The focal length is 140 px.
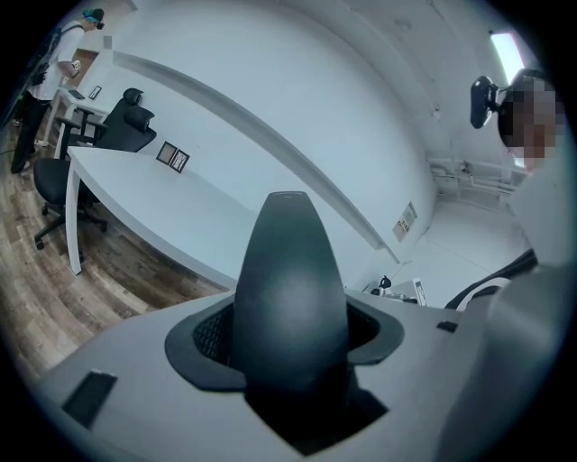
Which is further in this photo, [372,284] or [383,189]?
[372,284]

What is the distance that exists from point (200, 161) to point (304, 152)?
2.918ft

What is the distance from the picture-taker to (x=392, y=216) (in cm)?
146.7

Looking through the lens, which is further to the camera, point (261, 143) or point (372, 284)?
point (372, 284)

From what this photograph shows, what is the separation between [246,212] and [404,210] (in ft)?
6.417

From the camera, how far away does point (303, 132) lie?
0.959 metres

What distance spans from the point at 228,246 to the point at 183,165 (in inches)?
29.57

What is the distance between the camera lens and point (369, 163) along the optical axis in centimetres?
117.4

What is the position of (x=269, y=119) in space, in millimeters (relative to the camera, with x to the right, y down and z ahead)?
(-145, -842, 872)

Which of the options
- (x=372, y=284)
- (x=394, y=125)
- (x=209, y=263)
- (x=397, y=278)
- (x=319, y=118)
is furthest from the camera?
(x=372, y=284)

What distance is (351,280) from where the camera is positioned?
1859 mm

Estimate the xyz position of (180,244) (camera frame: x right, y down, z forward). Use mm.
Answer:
(-313, 46, 335)

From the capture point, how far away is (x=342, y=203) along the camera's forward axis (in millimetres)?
1399

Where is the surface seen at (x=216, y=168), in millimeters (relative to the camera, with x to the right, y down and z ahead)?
(-615, -528, 1039)

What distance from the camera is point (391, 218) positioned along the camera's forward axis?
58.06 inches

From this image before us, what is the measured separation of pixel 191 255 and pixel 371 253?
2.079 metres

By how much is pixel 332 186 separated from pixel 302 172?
0.997ft

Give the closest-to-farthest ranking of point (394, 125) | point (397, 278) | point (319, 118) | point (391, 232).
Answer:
point (319, 118) < point (394, 125) < point (391, 232) < point (397, 278)

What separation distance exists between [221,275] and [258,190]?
95.1 centimetres

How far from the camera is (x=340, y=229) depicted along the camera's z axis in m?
1.505

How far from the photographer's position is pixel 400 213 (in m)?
1.493

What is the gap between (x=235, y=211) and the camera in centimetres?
93.2

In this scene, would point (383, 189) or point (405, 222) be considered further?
point (405, 222)
